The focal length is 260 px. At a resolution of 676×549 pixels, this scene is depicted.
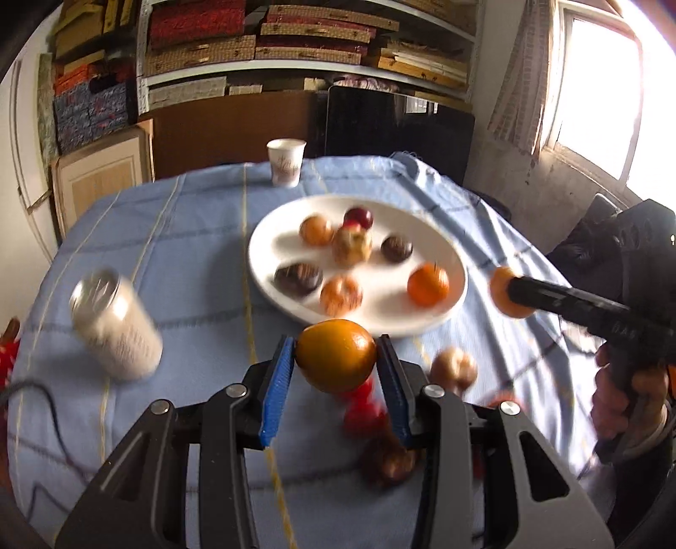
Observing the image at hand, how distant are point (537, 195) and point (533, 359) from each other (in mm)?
1393

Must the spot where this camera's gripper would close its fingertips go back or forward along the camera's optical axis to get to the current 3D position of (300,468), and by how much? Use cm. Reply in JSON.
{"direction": "forward", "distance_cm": 2.1}

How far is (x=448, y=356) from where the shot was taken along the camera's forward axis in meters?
0.204

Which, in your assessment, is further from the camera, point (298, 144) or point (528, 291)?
point (298, 144)

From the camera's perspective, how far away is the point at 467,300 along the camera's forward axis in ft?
0.974

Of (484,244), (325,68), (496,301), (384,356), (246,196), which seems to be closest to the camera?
(384,356)

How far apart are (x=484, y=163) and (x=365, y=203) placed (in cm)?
148.8

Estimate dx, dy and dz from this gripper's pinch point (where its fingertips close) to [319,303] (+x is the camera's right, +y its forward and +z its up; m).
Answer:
(-0.014, 0.120, 0.010)

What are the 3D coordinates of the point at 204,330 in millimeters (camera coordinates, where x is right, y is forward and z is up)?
(-127, 229, -51)

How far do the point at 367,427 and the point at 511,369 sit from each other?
0.593 feet

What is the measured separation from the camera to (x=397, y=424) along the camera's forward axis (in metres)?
0.073

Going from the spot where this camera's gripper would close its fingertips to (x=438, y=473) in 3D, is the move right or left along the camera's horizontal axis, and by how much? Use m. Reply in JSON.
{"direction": "right", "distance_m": 0.025}

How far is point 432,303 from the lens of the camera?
0.256 metres

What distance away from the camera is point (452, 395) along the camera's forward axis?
7.3 cm

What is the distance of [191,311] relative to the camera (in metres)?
0.243

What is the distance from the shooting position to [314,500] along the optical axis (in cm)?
13.2

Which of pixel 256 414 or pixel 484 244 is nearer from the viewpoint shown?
pixel 256 414

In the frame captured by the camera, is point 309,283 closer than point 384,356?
No

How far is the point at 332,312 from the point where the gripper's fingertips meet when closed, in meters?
0.106

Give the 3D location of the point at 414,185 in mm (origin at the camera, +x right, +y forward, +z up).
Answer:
(178, 531, 206)

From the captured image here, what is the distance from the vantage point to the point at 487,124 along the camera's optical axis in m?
1.228

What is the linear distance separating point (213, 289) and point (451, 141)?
1.581m

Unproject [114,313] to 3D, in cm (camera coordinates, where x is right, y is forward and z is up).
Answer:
(-15.8, 13.6, -2.5)

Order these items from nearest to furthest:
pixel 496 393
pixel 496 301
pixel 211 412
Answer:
pixel 211 412 < pixel 496 301 < pixel 496 393

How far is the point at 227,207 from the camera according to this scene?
40.6 centimetres

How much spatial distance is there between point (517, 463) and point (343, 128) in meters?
1.323

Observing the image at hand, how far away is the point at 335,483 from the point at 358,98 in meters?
1.348
